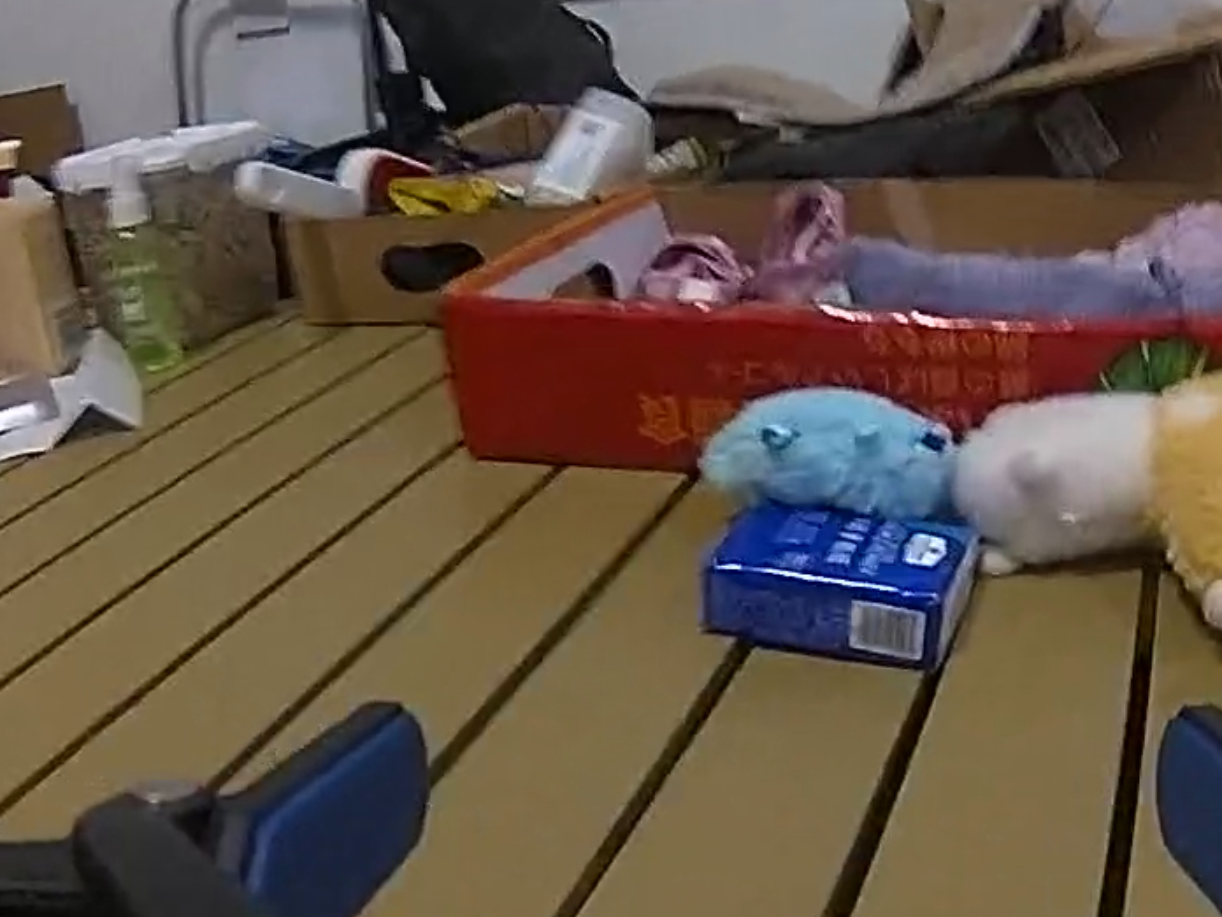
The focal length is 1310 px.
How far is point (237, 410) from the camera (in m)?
0.618
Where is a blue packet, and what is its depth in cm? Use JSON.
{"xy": [841, 580], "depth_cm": 37.2}
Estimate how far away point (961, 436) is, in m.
0.466
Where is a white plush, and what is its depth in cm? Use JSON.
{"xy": [1052, 483], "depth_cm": 39.6}
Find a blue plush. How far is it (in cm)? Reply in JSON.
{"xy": [824, 452], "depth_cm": 40.5}
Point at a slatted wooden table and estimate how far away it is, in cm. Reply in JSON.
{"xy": [517, 729], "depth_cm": 34.7}
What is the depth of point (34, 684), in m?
0.373
